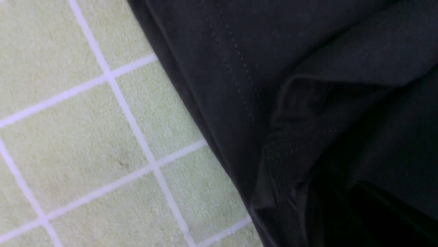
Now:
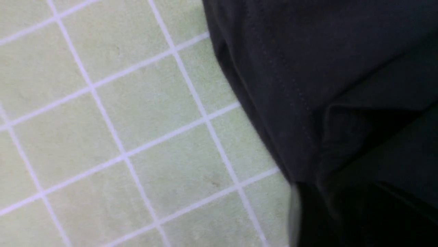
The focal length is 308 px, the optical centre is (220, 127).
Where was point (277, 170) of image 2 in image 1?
[204, 143]
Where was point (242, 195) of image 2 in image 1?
[159, 177]
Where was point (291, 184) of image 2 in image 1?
[221, 162]
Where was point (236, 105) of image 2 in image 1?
[152, 58]
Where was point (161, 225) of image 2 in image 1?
[50, 221]
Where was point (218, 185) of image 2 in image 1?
[127, 166]
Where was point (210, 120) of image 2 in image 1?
[116, 79]
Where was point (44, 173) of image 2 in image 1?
out of view
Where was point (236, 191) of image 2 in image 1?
[151, 173]
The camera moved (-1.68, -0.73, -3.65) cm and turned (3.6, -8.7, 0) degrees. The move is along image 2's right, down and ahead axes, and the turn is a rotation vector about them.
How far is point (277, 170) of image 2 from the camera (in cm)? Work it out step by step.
Match in image 1: (204, 143)
Lens distortion: small
Corrected for the turn = (204, 143) rotated by (-3.6, 8.7, 0) degrees = (251, 163)
Shift in x = 251 − 277 = -26 px
Pixels from centre = 251 − 220 = 31 px
Depth = (focal length × move right − pixels from centre × move ahead) / shift = (308 × (-1.68) − 31 × (-3.65)) / (-26) = (-517.44 − (-113.15)) / (-26) = -404.29 / (-26) = 15.5 cm
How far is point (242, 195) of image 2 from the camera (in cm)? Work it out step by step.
Match in image 1: (159, 177)
Lens distortion: small
Corrected for the turn = (159, 177) rotated by (-3.6, 8.7, 0) degrees = (206, 196)
Shift in x = 206 − 242 = -36 px
Pixels from centre = 206 − 220 = -14 px
Depth = (focal length × move right − pixels from centre × move ahead) / shift = (308 × (-1.68) − (-14) × (-3.65)) / (-36) = (-517.44 − 51.1) / (-36) = -568.54 / (-36) = 15.8 cm
